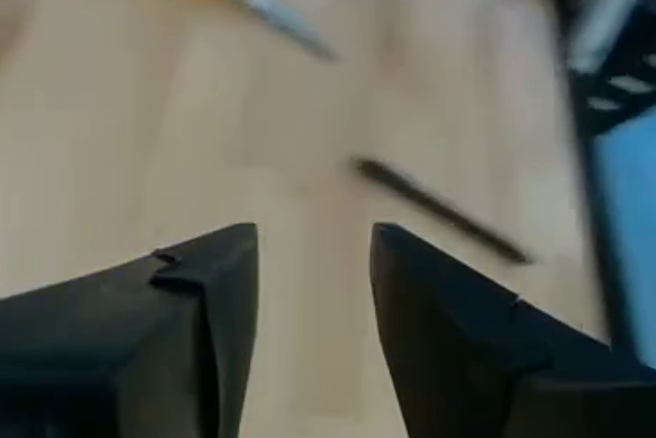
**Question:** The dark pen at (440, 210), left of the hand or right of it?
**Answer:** right

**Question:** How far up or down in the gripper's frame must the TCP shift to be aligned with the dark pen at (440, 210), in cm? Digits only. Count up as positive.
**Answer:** -11.5

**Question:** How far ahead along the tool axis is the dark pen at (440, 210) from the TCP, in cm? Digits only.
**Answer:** 25.6

